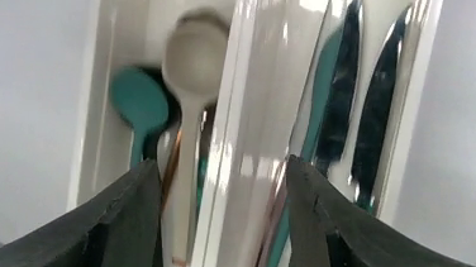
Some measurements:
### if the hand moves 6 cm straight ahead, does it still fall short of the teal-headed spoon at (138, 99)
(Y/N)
Y

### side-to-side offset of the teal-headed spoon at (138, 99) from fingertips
left by 5.8 cm

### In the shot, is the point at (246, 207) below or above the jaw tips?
below

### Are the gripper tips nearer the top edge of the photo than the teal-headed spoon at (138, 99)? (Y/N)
N

